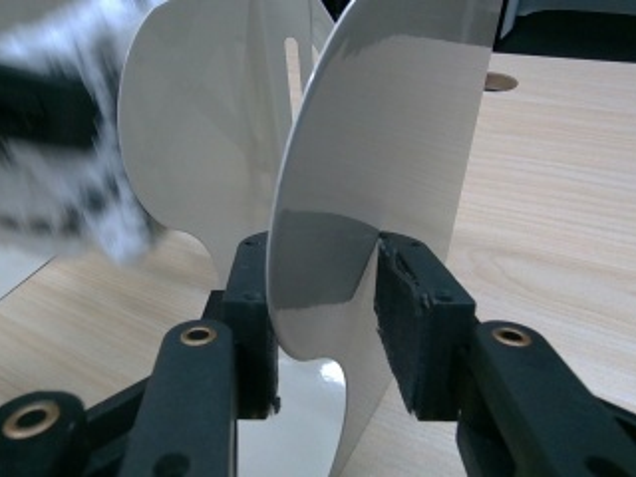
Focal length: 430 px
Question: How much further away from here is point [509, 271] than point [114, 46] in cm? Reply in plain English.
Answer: 11.9 cm farther.

